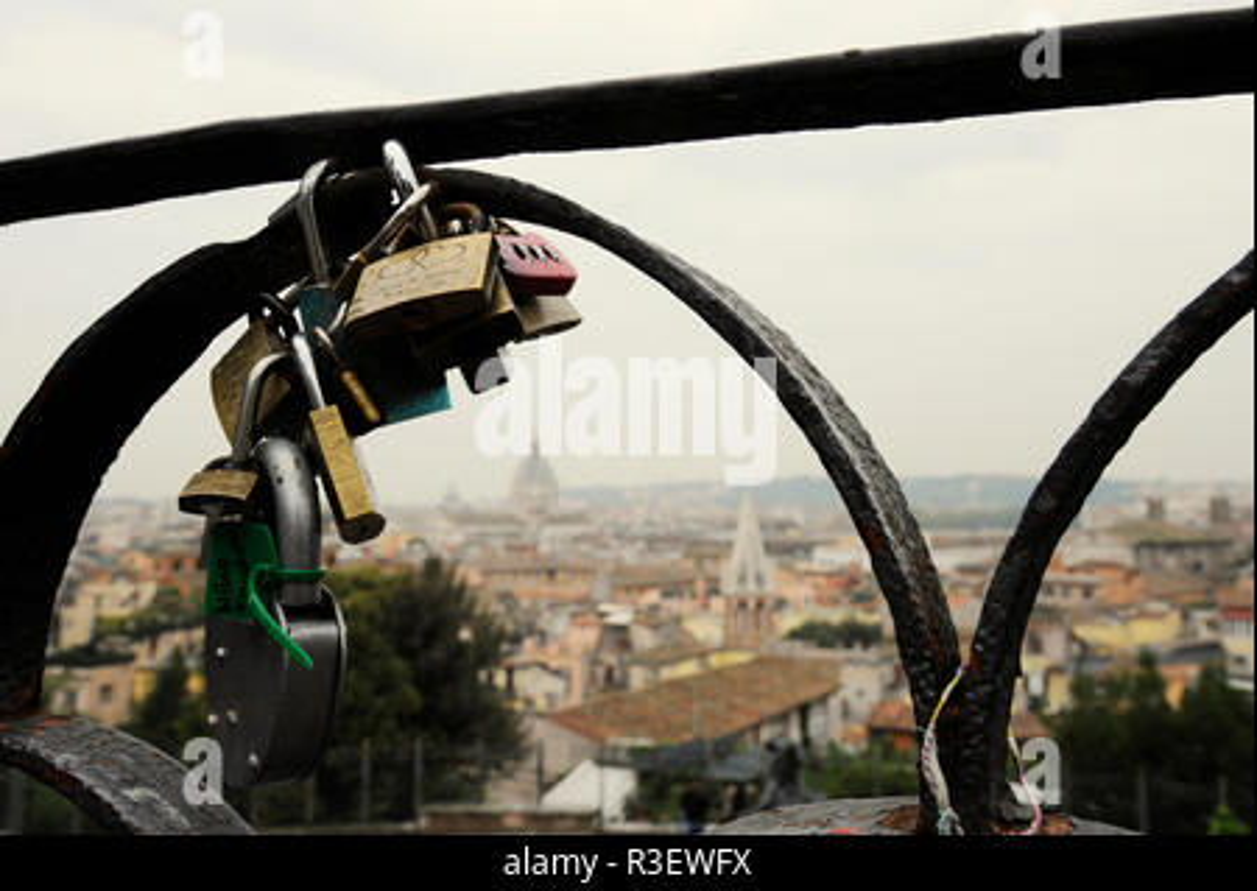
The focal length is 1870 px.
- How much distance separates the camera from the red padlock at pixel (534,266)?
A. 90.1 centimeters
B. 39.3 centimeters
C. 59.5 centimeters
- C
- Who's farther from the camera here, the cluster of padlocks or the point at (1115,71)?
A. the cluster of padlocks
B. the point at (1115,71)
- A
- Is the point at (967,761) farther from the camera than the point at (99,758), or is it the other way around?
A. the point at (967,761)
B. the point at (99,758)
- B
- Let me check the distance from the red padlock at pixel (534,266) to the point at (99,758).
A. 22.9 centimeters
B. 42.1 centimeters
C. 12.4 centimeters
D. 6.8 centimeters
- A
